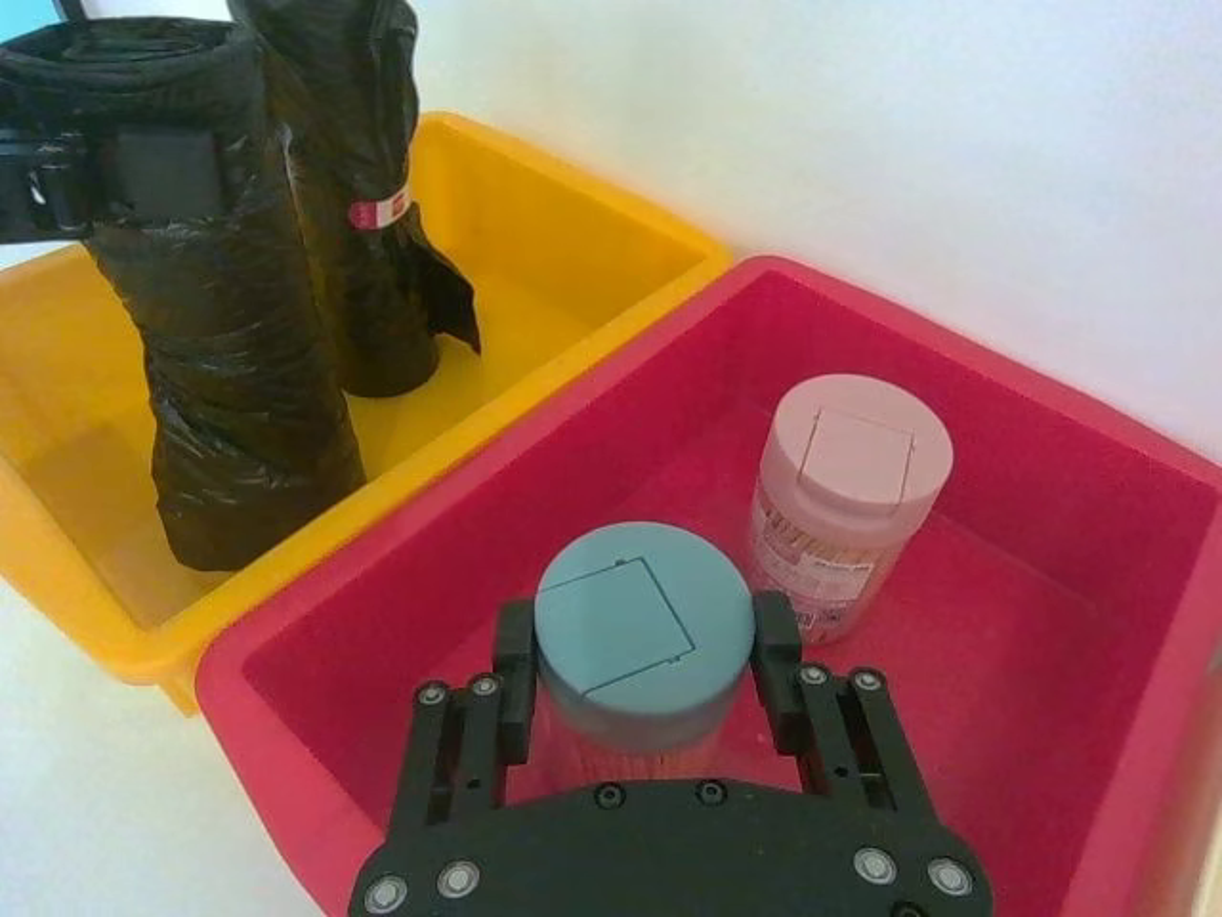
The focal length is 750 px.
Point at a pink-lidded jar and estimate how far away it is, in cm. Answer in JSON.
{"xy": [850, 497], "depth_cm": 19.3}
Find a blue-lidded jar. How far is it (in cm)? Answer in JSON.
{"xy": [640, 633], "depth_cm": 15.9}
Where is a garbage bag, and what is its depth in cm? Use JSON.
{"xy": [231, 365], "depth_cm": 21.2}
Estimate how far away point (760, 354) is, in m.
0.303
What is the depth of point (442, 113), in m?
0.360
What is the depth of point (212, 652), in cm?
16.8
